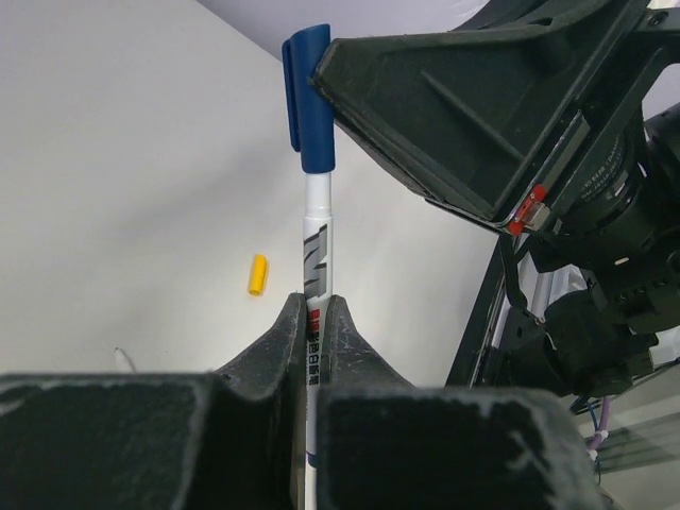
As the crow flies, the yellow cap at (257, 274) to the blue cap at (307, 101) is 29.6 centimeters.
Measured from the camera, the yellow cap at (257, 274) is 40.0 centimeters away.
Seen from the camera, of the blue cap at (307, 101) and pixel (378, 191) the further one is pixel (378, 191).
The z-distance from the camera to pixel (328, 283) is 13.4 centimeters.
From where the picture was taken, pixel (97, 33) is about 51.6 centimeters away.
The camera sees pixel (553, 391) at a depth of 40.3 centimeters.
